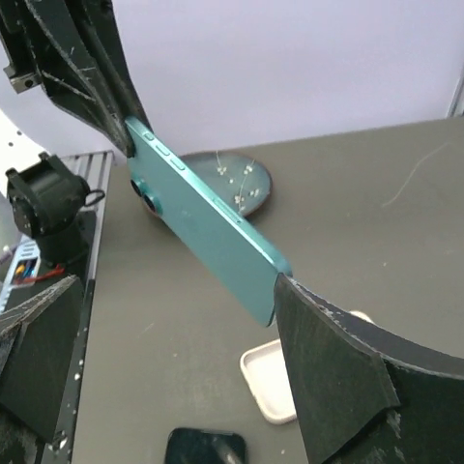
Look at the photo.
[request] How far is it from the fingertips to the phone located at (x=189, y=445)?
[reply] Approximately 0.250 meters.
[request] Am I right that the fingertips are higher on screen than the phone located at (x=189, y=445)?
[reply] Yes.
